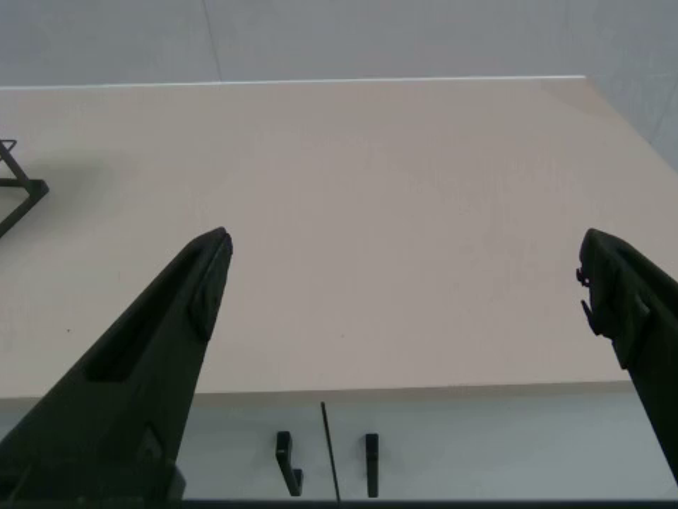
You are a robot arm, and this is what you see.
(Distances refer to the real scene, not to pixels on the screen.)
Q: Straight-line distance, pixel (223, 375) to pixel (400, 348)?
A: That's roughly 0.132 meters.
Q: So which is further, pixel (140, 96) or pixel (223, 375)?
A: Pixel (140, 96), by depth.
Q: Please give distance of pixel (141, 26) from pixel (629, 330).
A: Somewhere around 0.841 meters.
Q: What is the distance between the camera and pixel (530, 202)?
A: The camera is 0.457 meters from pixel (530, 202).
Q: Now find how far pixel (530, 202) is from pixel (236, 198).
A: ~0.303 meters
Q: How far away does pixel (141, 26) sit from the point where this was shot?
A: About 0.747 meters from the camera.
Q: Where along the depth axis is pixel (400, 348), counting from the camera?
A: It's roughly 0.349 meters from the lens.
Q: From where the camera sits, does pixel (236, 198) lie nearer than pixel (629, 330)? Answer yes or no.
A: No.
